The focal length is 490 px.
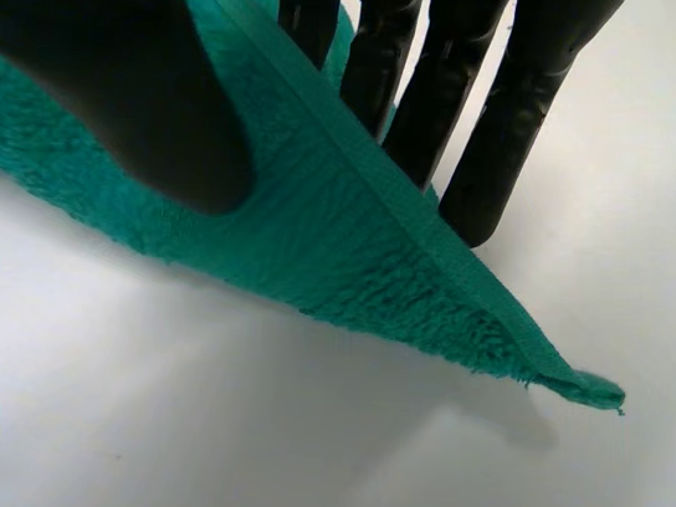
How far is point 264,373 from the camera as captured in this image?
141mm

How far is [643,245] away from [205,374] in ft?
0.596

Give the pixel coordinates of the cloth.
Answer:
[321, 237]

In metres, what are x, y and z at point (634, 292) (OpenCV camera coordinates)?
(0.114, 0.015, 0.193)

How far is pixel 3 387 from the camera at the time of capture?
0.127 metres

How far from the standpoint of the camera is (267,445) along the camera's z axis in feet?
0.437

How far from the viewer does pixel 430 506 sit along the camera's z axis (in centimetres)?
13.4

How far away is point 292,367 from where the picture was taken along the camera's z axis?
5.68 inches

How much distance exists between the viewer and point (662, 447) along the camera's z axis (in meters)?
0.158

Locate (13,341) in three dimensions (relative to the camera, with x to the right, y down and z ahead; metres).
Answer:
(-0.091, 0.025, 0.133)

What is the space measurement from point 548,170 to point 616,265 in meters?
0.050

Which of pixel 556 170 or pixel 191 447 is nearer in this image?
pixel 191 447

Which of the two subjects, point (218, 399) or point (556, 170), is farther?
point (556, 170)

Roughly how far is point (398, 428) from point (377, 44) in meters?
0.112

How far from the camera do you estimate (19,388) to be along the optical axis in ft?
0.420

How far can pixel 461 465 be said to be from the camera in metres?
0.142
